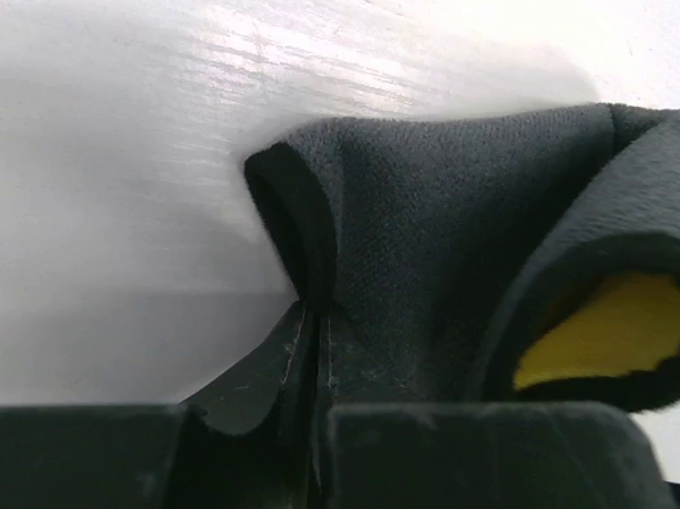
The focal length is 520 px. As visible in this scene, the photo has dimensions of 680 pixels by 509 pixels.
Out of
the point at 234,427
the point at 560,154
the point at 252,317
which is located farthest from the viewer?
the point at 560,154

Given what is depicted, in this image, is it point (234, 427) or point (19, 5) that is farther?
point (19, 5)

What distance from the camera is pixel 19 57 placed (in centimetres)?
9.8

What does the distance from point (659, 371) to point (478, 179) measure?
7.2 centimetres

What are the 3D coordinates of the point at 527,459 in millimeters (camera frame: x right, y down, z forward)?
(12, 13, 32)

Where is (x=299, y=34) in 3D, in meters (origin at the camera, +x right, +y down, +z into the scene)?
(-0.010, -0.053, 0.125)

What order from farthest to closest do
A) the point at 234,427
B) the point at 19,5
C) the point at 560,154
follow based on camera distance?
the point at 560,154 → the point at 19,5 → the point at 234,427

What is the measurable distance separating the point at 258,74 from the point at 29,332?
7.8 centimetres

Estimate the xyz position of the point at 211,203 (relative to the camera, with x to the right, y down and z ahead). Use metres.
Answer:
(-0.031, -0.012, 0.126)

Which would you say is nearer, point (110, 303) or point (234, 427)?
point (234, 427)

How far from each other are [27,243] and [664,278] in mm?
147

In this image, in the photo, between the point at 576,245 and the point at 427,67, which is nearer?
the point at 576,245

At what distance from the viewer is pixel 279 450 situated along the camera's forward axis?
0.072 meters

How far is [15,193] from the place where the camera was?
0.341ft

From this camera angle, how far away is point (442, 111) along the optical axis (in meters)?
0.155

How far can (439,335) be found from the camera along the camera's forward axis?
6.76 inches

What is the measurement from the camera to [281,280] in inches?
5.63

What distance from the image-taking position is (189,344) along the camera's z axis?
13.4cm

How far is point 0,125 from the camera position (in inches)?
3.91

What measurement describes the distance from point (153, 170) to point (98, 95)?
0.063ft

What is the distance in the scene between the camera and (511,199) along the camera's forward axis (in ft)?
0.558

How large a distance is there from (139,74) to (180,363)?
0.071 m

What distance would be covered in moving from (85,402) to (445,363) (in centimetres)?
11.1
